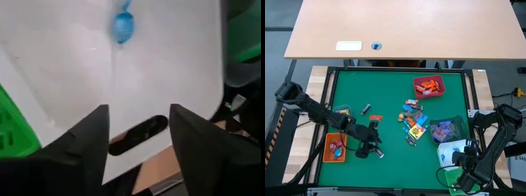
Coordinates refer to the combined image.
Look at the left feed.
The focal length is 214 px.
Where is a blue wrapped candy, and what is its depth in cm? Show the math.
Pixel: (122, 25)
Edges: (113, 18), (133, 18)
Apparent size = 133 - 113 = 20 px
Actual size ≈ 1.7 cm
Distance from the camera = focal length · actual size / apparent size = 214 · 1.7 / 20 = 18.2 cm
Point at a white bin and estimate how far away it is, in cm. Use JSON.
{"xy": [70, 59], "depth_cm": 18.3}
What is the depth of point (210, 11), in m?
0.13
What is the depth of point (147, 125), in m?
0.19
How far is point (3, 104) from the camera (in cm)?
12.4
